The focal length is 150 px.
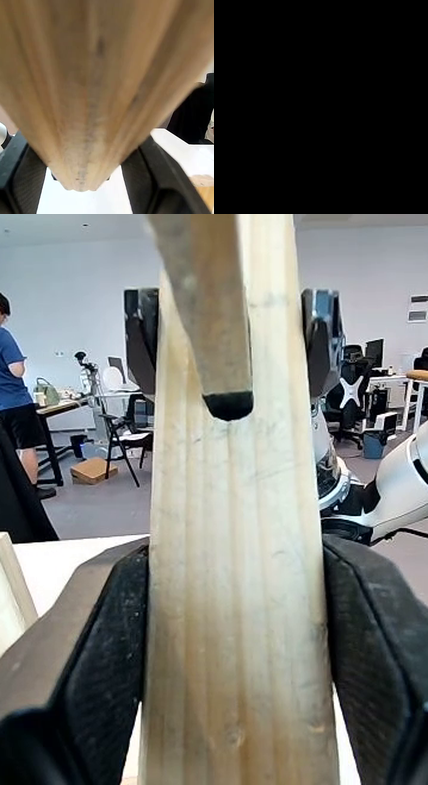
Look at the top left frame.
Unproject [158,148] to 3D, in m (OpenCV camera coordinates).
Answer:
(0.022, 0.018, 0.068)

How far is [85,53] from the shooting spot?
0.140 ft

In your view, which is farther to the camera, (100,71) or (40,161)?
(40,161)

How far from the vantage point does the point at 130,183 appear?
2.90 inches

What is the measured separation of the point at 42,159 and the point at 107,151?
3.1cm

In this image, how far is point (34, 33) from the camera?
1.58 inches

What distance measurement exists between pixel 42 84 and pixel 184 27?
0.150 ft

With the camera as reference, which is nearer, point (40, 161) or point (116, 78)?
point (116, 78)

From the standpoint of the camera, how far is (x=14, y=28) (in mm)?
40

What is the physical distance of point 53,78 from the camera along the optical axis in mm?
41

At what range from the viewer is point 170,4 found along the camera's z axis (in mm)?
47

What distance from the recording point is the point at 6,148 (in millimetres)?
59

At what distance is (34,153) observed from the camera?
0.204 ft

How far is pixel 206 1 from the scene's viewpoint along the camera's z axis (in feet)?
0.163

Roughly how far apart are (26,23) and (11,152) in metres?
0.049

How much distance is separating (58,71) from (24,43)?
0.50 inches

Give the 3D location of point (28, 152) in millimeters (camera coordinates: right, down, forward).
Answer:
(-33, 19, 58)

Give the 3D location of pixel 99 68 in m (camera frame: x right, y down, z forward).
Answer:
(-0.002, -0.011, 0.044)

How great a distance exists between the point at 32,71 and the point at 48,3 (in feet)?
0.063

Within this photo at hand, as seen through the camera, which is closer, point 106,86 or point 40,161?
point 106,86
